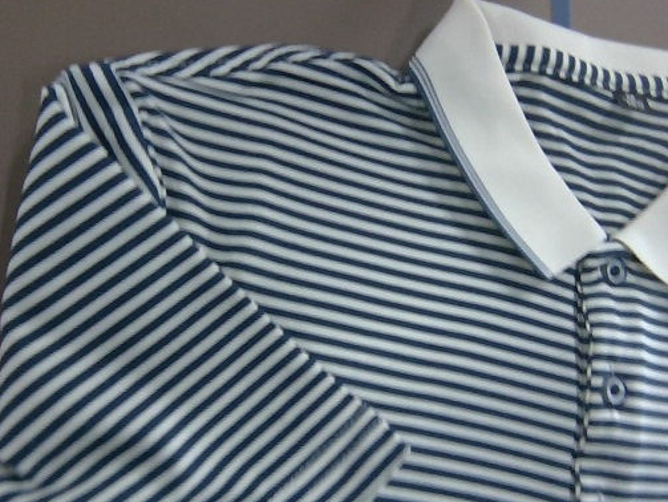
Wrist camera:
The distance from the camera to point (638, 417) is 23.7 cm.
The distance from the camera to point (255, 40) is 24.1 cm.
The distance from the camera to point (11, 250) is 19.7 cm.
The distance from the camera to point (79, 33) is 22.2 cm.
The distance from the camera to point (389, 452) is 21.3 cm.
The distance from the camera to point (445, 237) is 24.1 cm.
